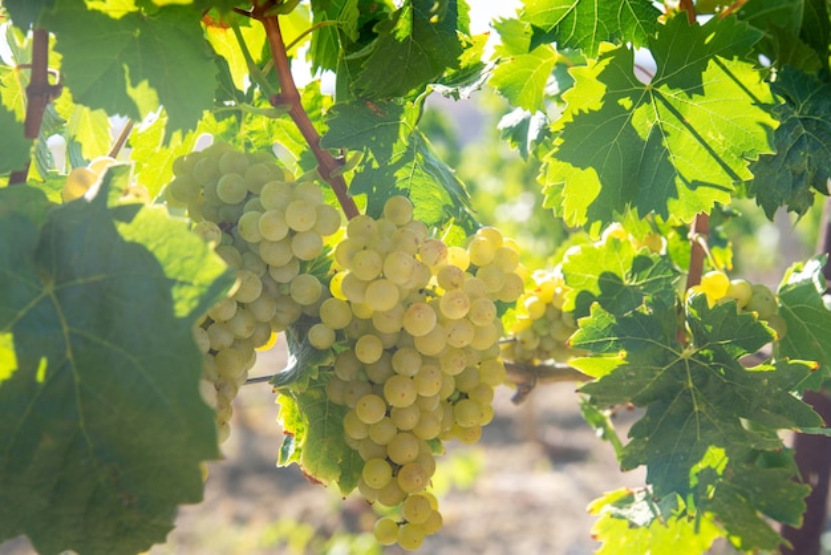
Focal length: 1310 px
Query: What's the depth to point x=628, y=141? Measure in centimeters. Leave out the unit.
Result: 80.9
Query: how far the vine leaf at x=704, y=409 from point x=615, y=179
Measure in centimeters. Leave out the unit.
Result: 15.2
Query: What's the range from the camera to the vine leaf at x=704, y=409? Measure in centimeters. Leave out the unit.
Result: 77.6
